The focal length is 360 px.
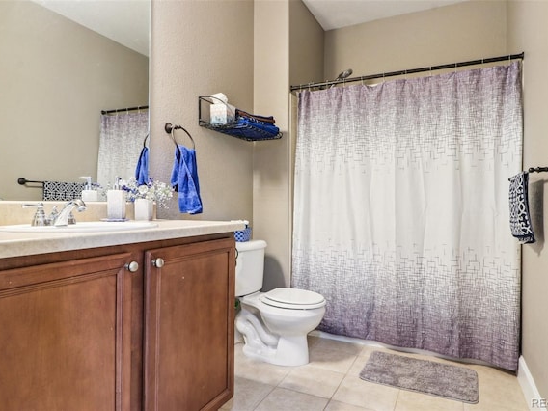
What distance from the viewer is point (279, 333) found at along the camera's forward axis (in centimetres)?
224

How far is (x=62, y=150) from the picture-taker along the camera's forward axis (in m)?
1.54

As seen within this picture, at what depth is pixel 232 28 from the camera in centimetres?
255

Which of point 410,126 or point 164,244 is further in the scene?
point 410,126

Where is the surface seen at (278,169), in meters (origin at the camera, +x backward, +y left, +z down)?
(-2.75, -0.03, -0.27)

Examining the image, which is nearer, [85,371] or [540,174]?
[85,371]

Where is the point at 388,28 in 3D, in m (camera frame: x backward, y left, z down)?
(-3.12, -0.99, -1.53)

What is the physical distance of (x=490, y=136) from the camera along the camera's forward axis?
215 centimetres

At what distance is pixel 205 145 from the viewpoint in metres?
2.32

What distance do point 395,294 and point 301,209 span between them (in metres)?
0.87

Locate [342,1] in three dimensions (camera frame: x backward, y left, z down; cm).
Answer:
(-289, -55, -163)

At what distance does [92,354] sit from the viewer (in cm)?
104

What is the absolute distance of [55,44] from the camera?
5.00ft

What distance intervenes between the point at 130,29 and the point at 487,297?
2477 mm

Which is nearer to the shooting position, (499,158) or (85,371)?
(85,371)

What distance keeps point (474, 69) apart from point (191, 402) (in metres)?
2.37

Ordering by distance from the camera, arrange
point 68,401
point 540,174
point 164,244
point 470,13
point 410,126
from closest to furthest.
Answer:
point 68,401 → point 164,244 → point 540,174 → point 410,126 → point 470,13

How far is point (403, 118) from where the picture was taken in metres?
2.38

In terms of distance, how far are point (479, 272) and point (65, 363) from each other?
2.17 metres

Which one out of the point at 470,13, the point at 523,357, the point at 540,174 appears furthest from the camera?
the point at 470,13

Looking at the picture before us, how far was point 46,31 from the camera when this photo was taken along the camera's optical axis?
1.49 meters

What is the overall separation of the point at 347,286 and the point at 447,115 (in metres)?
1.30

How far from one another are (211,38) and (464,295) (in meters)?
2.28
